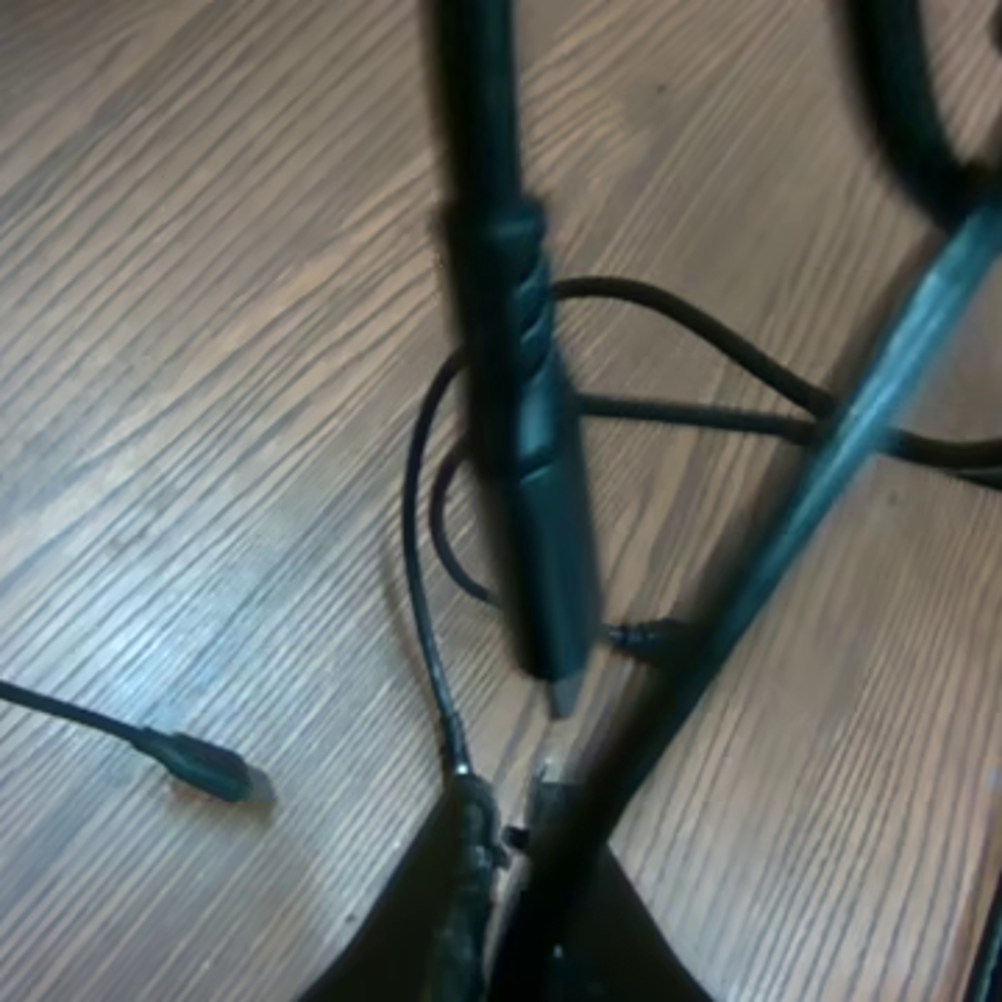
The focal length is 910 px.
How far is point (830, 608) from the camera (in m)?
0.377
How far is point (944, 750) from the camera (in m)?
0.367
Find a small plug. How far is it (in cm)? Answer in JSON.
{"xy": [207, 766], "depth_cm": 27.8}
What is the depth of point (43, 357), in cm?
31.2
